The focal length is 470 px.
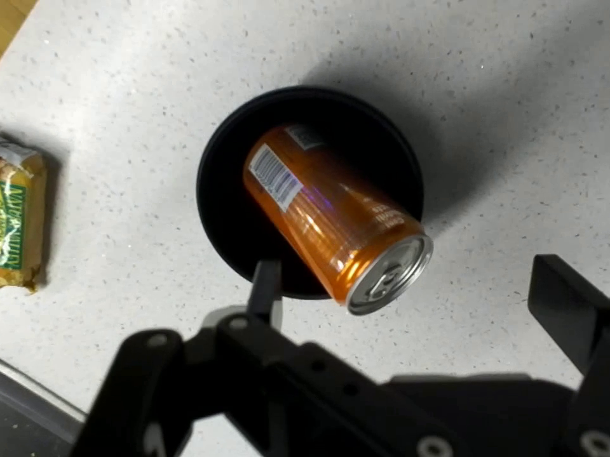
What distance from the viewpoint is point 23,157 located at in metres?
0.287

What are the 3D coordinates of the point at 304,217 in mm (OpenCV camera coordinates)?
(0, -5, 218)

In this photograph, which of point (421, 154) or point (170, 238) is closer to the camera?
point (421, 154)

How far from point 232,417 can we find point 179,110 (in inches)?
8.56

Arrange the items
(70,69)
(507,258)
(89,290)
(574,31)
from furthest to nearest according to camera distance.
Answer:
(89,290) → (507,258) → (70,69) → (574,31)

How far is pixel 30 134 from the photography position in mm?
301

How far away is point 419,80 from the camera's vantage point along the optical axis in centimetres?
27.2

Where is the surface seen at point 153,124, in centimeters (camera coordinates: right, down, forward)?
(-9.4, -6.5, 29.4)

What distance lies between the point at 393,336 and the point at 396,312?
22 millimetres

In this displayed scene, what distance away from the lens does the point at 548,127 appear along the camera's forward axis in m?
0.279

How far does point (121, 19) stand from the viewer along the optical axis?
0.267 m

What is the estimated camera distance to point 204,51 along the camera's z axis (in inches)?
10.71

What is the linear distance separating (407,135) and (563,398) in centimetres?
21.8

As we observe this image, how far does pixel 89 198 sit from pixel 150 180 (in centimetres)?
4.6

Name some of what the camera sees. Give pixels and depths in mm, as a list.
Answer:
- snack packet (6,219): 302 mm

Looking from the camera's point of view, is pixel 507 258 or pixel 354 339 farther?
pixel 354 339

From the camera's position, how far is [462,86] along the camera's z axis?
0.272 meters

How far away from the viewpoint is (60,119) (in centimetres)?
29.6
